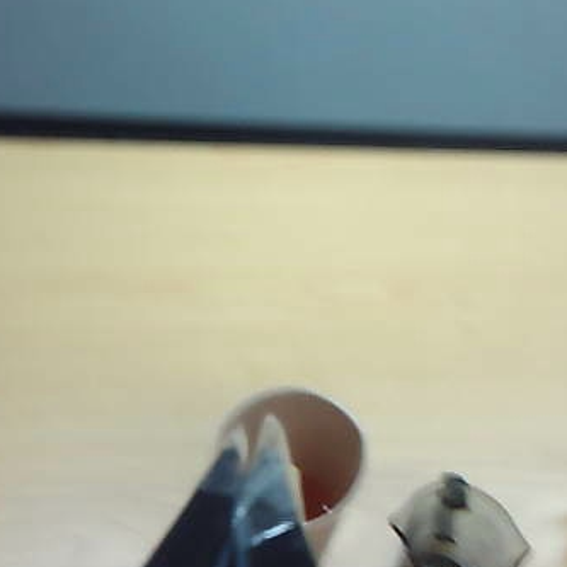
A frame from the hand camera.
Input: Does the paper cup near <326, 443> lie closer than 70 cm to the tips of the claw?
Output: Yes.
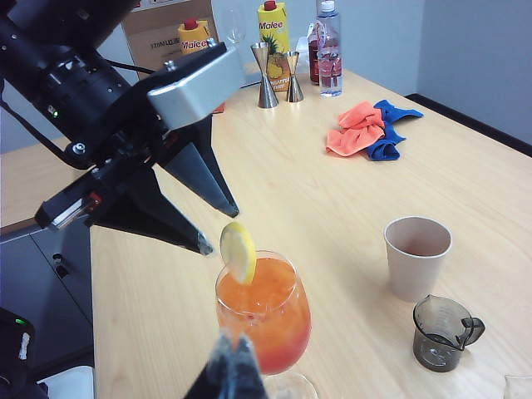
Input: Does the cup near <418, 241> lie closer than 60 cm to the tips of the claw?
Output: Yes.
